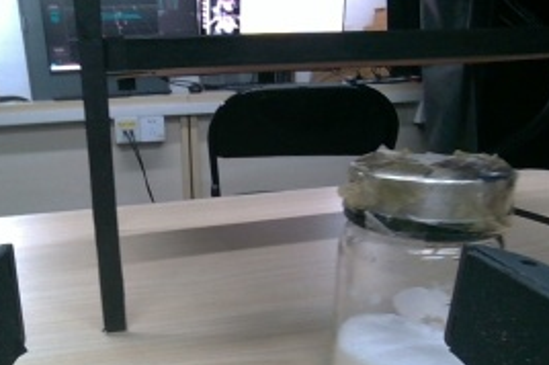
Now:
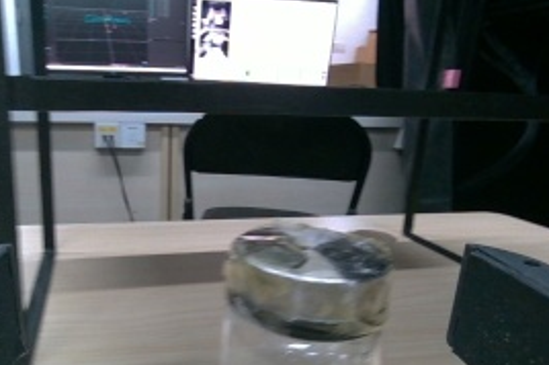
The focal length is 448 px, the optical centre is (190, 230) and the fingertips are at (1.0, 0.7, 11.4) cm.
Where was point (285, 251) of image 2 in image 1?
[407, 167]
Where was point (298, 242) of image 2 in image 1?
[412, 162]
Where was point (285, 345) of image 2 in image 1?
[419, 251]
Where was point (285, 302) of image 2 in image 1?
[421, 206]
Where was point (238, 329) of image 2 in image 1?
[362, 246]
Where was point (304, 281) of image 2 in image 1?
[440, 184]
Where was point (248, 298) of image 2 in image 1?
[378, 210]
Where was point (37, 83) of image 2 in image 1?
[127, 43]
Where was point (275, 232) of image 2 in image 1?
[386, 159]
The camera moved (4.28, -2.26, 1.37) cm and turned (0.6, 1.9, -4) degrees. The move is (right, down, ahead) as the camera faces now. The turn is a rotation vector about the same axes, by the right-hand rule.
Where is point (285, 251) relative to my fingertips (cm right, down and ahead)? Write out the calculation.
Same point in image 1: (407, 167)
Lens distortion: small
With the camera's turn undone = (407, 167) rotated by (-0.6, -1.9, 4) degrees = (392, 187)
Shift in x = 392 − 285 = 107 px
Pixels from centre = 392 − 190 = 202 px
Depth = (focal length × move right − pixels from centre × move ahead) / shift = (448 × 4.28 − 202 × 1.37) / 107 = (1917.44 − 276.74) / 107 = 1640.7 / 107 = 15.3 cm
Right of the camera = (x − centre x) × depth / focal length = (285 − 190) × 15.3 / 448 = 3.2 cm
Down from the camera = (y − centre y) × depth / focal length = (251 − 230) × 15.3 / 448 = 0.7 cm
Offset = (right, down, depth) − fingertips = (3.2, 0.7, 15.3) − (1.0, 0.7, 11.4) = (2.2, 0.0, 3.9) cm
Is that point where the fingertips would close? no
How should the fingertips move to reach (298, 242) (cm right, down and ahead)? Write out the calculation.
Same point in image 1: (412, 162)
Lens distortion: small
With the camera's turn undone = (412, 162) rotated by (-0.6, -1.9, 4) degrees = (397, 183)
Shift in x = 397 − 298 = 99 px
Pixels from centre = 397 − 190 = 207 px
Depth = (focal length × move right − pixels from centre × move ahead) / shift = (448 × 4.28 − 207 × 1.37) / 99 = (1917.44 − 283.59) / 99 = 1633.85 / 99 = 16.5 cm
Right of the camera = (x − centre x) × depth / focal length = (298 − 190) × 16.5 / 448 = 4.0 cm
Down from the camera = (y − centre y) × depth / focal length = (242 − 230) × 16.5 / 448 = 0.4 cm
Offset = (right, down, depth) − fingertips = (4.0, 0.4, 16.5) − (1.0, 0.7, 11.4) = (3.0, -0.3, 5.1) cm
Is that point where the fingertips would close? no
